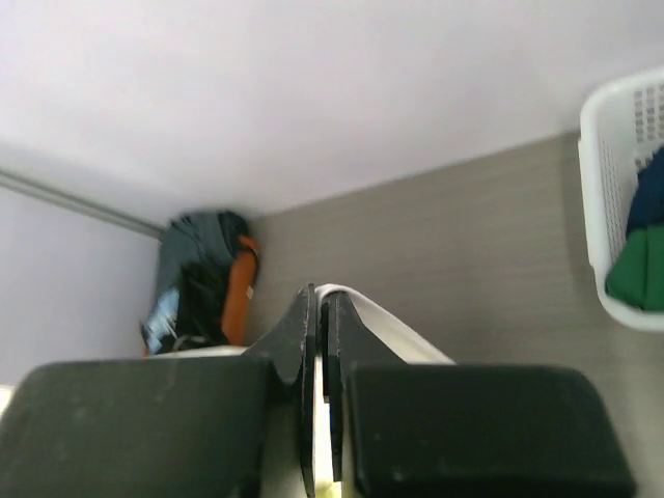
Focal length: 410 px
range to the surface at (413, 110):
518mm
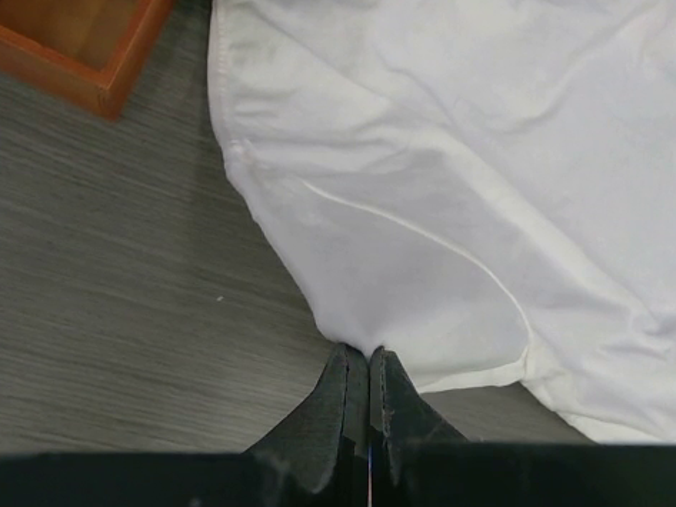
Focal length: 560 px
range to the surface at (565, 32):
446mm
